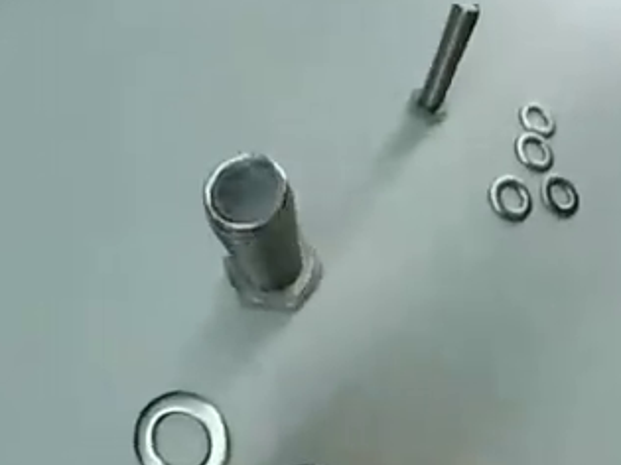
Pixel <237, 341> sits 5.6 inches from the camera.
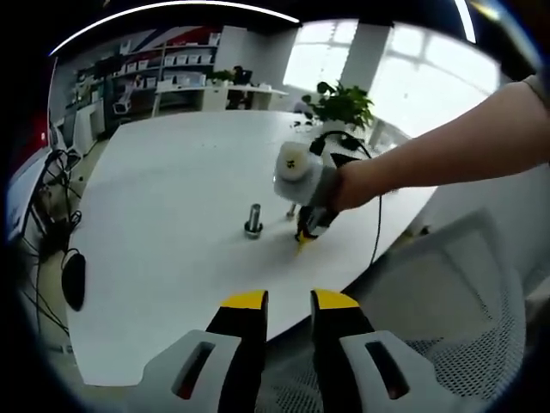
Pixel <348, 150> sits 36.3 inches from the camera.
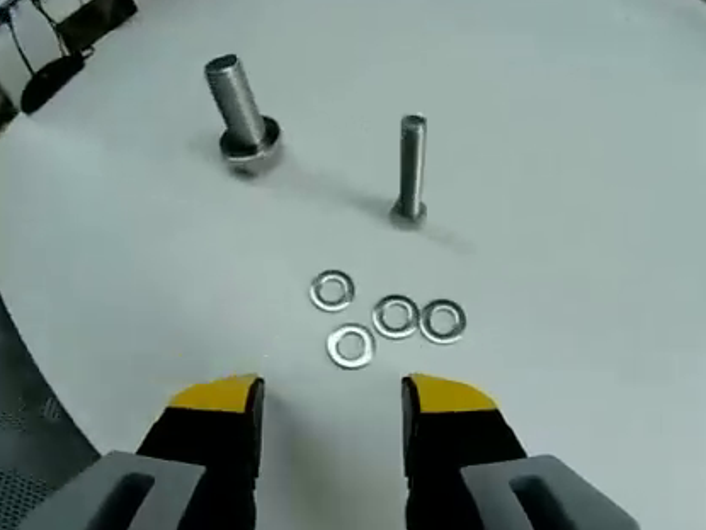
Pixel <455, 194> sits 6.9 inches from the camera.
